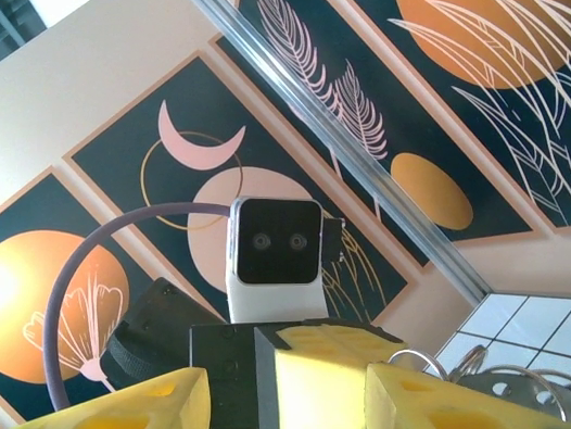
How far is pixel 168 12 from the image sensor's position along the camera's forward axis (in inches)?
32.63

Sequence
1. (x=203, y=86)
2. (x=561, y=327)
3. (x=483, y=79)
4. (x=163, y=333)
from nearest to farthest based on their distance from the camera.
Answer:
(x=163, y=333), (x=483, y=79), (x=561, y=327), (x=203, y=86)

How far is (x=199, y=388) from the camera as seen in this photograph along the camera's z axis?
8.2 centimetres

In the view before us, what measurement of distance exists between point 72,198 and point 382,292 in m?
0.605

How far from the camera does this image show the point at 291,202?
0.668ft

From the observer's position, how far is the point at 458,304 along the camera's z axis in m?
0.866

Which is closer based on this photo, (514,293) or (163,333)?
(163,333)

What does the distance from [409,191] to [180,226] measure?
0.436 meters

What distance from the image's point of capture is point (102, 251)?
0.749m

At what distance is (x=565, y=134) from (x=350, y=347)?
46.0 centimetres

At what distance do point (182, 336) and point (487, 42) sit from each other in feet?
1.456

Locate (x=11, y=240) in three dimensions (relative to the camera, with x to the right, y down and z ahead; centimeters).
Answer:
(-47.0, 4.5, 72.0)

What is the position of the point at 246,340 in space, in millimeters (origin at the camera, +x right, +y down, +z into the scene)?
(-17, 56, 189)

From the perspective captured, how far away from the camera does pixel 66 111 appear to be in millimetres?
767

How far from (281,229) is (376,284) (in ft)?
2.222

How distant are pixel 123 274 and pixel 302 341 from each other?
26.30 inches

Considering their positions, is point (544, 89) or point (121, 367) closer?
point (121, 367)

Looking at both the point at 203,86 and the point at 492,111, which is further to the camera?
the point at 203,86

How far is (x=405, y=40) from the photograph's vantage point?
0.563m

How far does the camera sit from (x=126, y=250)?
2.487 ft

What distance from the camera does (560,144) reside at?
1.626 ft

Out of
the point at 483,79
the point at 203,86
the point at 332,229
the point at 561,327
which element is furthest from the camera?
the point at 203,86

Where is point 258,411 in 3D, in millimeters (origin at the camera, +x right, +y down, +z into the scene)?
(-10, 76, 163)
